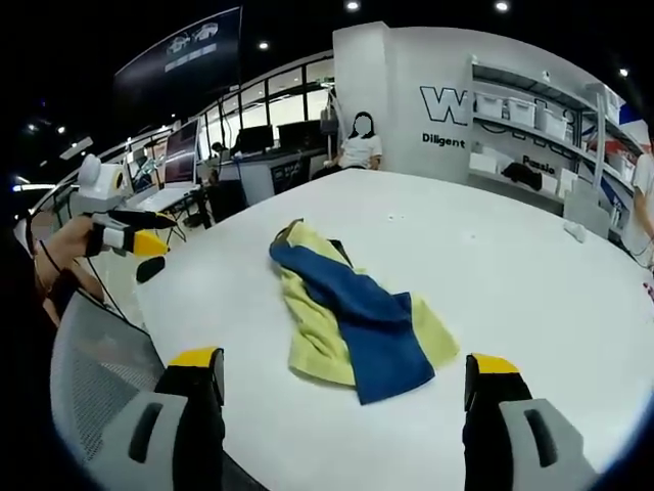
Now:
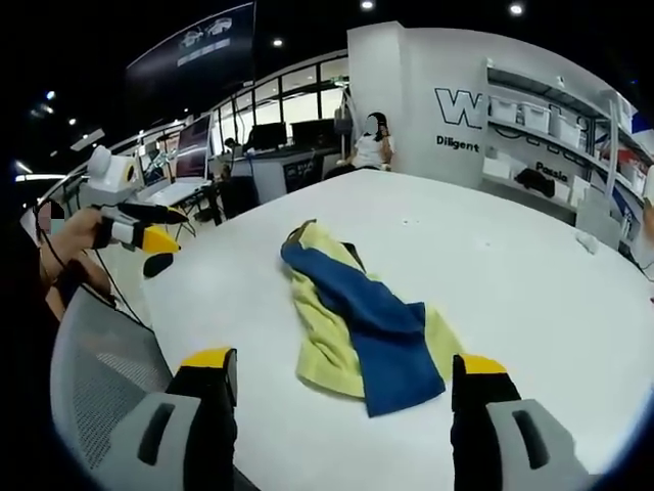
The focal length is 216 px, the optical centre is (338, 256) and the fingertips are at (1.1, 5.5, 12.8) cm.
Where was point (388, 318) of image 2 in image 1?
[375, 309]
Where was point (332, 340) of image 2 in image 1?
[322, 331]
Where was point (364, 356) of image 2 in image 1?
[353, 345]
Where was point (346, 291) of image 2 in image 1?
[334, 284]
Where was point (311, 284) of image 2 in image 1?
[299, 280]
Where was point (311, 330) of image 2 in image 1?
[300, 323]
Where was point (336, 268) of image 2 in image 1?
[324, 263]
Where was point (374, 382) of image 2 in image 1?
[364, 370]
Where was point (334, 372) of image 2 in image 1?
[324, 362]
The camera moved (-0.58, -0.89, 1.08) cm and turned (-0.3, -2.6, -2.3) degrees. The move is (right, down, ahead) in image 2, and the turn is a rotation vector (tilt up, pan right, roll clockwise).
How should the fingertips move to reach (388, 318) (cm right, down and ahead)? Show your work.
Same point in image 1: (375, 309)
Lens distortion: small
Without the rotation = (375, 309) rotated by (0.3, 2.6, 2.3) degrees = (383, 310)
Parallax in y = 310 − 318 = -8 px, too small to triangulate
Estimated depth ≈ 24.6 cm
Right of the camera ≈ 6.0 cm
Down from the camera ≈ 7.5 cm
From the fingertips = (right, down, depth) − fingertips = (6.0, 7.5, 24.6) − (1.1, 5.5, 12.8) = (4.9, 2.0, 11.8) cm
Between the fingers? no
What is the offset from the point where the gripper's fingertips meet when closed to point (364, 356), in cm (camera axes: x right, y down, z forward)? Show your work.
Same point in image 1: (353, 345)
Lens distortion: too large to triangulate
Estimated depth ≈ 22.3 cm
Right of the camera ≈ 2.9 cm
Down from the camera ≈ 11.3 cm
From the fingertips = (right, down, depth) − fingertips = (2.9, 11.3, 22.3) − (1.1, 5.5, 12.8) = (1.8, 5.8, 9.5) cm
Between the fingers? no
